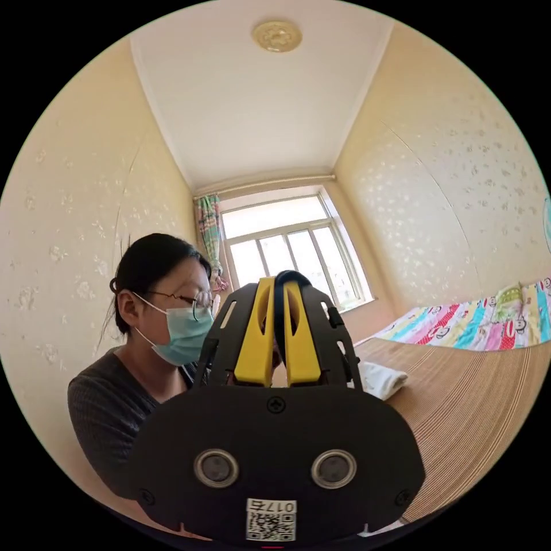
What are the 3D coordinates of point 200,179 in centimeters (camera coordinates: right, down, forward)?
(-115.5, -160.3, 209.8)

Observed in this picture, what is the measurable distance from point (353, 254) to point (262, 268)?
1369mm

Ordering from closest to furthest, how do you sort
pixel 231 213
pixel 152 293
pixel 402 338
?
1. pixel 152 293
2. pixel 402 338
3. pixel 231 213

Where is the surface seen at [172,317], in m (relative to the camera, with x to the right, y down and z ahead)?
(-0.153, 0.054, 0.213)

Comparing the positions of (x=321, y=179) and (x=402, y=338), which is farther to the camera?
(x=321, y=179)

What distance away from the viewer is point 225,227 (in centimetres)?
251.7

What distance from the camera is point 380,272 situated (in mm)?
2062

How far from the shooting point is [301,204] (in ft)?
8.68

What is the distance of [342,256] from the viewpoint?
7.717 ft

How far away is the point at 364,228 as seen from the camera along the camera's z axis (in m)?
2.18

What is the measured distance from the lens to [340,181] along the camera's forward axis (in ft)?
7.71

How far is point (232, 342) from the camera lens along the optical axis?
2.80 inches

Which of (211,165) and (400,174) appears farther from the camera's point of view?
(211,165)

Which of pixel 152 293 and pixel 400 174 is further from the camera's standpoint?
pixel 400 174

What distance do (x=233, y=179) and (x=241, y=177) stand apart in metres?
0.13

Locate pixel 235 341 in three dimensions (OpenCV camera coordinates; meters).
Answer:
(-0.018, 0.028, 0.071)

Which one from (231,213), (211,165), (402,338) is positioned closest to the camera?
(402,338)

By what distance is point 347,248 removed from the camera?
91.14 inches

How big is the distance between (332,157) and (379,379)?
2.98 m

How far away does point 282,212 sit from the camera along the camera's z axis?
2593 millimetres

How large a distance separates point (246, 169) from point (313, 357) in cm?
277.9

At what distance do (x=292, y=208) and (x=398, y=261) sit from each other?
6.137 feet

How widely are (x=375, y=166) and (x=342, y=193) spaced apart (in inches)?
35.96
